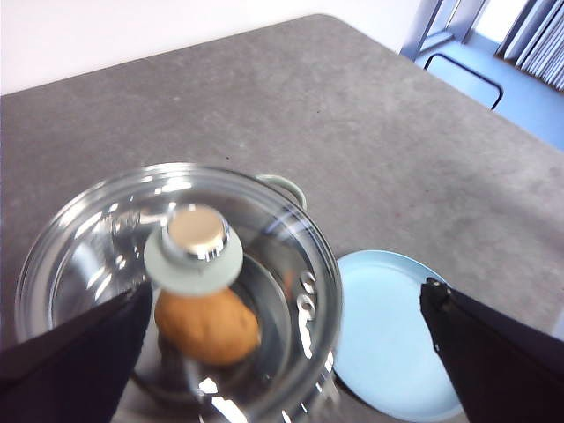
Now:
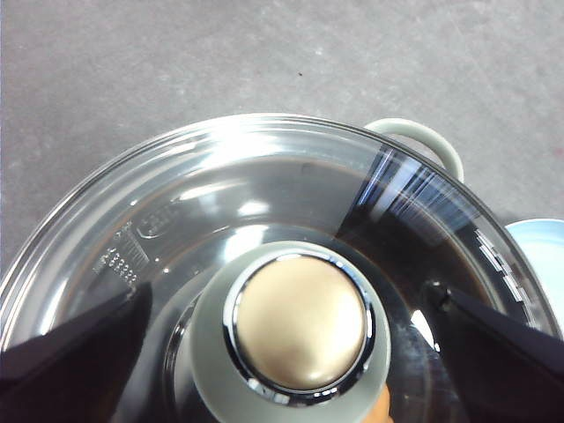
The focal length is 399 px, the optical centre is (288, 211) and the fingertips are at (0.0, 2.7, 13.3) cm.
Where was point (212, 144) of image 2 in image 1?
[163, 179]
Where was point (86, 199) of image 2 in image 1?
[86, 202]
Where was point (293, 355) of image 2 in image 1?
[190, 239]
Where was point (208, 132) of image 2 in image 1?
[161, 173]
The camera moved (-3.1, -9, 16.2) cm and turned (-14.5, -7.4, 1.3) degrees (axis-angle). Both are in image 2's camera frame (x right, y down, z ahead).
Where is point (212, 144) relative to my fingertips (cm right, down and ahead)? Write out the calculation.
In image 1: (163, 179)
Lens distortion: small
Corrected for the turn = (163, 179) rotated by (14.5, 7.4, -1.3) degrees = (211, 78)
Parallax in y = 78 − 144 = -66 px
Pixels from centre = 78 − 211 = -133 px
Depth = (focal length × move down − pixels from centre × move ahead) ÷ parallax = (399 × (-9) − (-133) × 16.2) ÷ (-66) = (-3591 − (-2154.6)) ÷ (-66) = -1436.4 ÷ (-66) = 21.8 cm
Right of the camera = (x − centre x) × depth ÷ focal length = (212 − 288) × 21.8 ÷ 399 = -4.2 cm
Down from the camera = (y − centre y) × depth ÷ focal length = (144 − 211) × 21.8 ÷ 399 = -3.7 cm
From the fingertips = (right, down, depth) − fingertips = (-4.2, -3.7, 21.8) − (0.0, 2.7, 13.3) = (-4.2, -6.4, 8.5) cm
Between the fingers? no
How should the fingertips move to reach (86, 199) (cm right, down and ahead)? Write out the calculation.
In image 1: (86, 202)
Lens distortion: small
Corrected for the turn = (86, 202) rotated by (14.5, 7.4, -1.3) degrees = (140, 105)
Parallax in y = 105 − 199 = -94 px
Pixels from centre = 105 − 211 = -106 px
Depth = (focal length × move down − pixels from centre × move ahead) ÷ parallax = (399 × (-9) − (-106) × 16.2) ÷ (-94) = (-3591 − (-1717.2)) ÷ (-94) = -1873.8 ÷ (-94) = 19.9 cm
Right of the camera = (x − centre x) × depth ÷ focal length = (86 − 288) × 19.9 ÷ 399 = -10.1 cm
Down from the camera = (y − centre y) × depth ÷ focal length = (199 − 211) × 19.9 ÷ 399 = -0.6 cm
From the fingertips = (right, down, depth) − fingertips = (-10.1, -0.6, 19.9) − (0.0, 2.7, 13.3) = (-10.1, -3.3, 6.6) cm
Between the fingers? no
